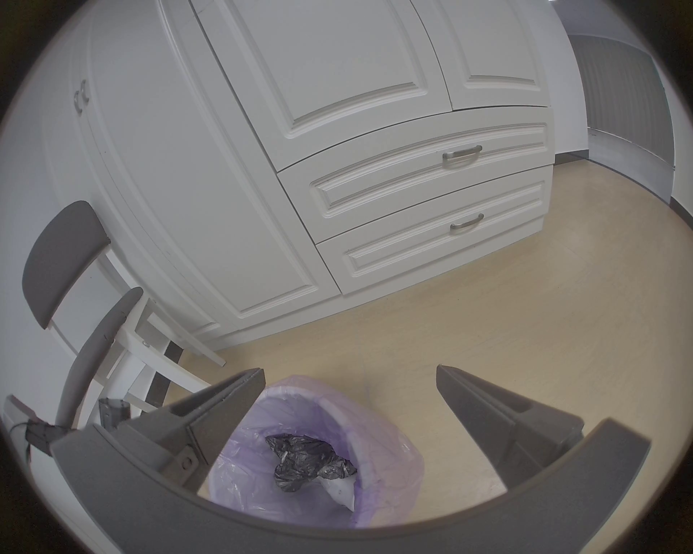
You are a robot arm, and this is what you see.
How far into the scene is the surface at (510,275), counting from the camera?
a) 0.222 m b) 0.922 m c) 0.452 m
c)

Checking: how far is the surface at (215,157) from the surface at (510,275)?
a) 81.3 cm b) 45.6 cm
a)

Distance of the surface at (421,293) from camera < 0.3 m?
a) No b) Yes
a)

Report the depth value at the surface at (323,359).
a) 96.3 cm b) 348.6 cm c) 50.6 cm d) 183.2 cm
c)

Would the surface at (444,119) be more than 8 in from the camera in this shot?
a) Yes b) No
a)

